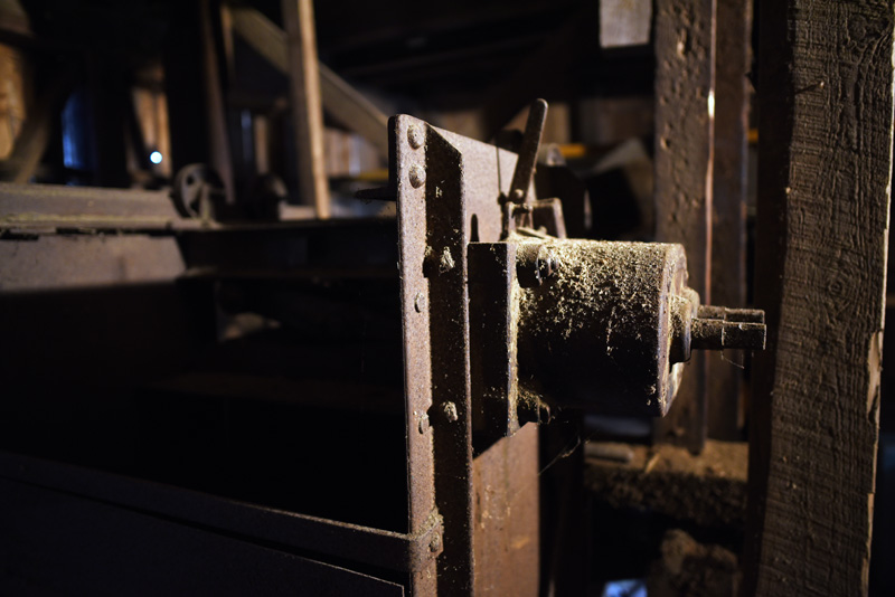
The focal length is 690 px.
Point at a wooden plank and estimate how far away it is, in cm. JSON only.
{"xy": [329, 79], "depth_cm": 149.9}
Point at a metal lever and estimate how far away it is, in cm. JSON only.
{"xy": [524, 172], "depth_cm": 58.7}
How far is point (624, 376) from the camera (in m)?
0.494
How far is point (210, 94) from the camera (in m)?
1.538
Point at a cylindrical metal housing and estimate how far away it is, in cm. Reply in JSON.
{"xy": [605, 327], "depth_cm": 49.0}
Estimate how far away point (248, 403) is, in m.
0.795
